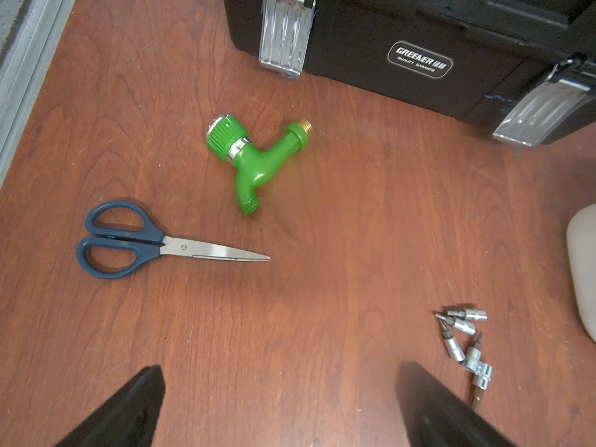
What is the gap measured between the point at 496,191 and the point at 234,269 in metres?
0.294

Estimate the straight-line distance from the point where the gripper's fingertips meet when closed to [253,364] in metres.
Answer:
0.134

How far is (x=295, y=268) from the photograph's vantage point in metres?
0.237

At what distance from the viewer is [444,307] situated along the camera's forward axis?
0.247 metres

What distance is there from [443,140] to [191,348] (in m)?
0.332

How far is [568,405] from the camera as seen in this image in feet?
0.781

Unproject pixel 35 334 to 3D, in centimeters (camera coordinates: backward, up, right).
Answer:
(-19.1, -8.6, -21.8)

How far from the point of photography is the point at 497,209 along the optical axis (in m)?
0.286

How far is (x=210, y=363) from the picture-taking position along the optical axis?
8.05 inches

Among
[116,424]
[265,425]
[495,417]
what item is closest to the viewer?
[116,424]

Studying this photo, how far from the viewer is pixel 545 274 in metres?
0.272

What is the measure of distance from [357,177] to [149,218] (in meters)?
0.210

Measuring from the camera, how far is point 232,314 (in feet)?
0.713

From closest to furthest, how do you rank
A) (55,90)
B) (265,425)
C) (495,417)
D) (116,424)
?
1. (116,424)
2. (265,425)
3. (495,417)
4. (55,90)

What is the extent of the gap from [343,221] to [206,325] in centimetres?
15.7

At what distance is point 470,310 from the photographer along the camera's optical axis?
0.246m

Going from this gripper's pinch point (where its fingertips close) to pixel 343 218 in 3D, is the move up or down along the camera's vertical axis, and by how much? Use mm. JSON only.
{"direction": "up", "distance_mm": 57}

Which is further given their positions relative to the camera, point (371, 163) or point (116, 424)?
point (371, 163)

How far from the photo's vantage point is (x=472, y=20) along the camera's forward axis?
0.207m

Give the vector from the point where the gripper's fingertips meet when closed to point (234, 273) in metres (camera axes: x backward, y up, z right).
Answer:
(-0.134, 0.009, -0.053)

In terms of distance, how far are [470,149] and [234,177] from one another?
0.880 feet

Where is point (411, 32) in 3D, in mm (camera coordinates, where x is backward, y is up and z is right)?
(-230, 155, 98)

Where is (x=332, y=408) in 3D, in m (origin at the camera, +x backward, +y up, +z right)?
(-0.210, -0.146, 0.029)

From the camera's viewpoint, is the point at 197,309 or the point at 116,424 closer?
the point at 116,424

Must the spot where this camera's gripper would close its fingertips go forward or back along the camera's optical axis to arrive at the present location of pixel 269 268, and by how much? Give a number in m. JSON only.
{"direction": "forward", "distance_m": 0.139}

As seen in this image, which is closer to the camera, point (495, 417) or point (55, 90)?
point (495, 417)

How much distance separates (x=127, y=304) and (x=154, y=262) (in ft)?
0.127
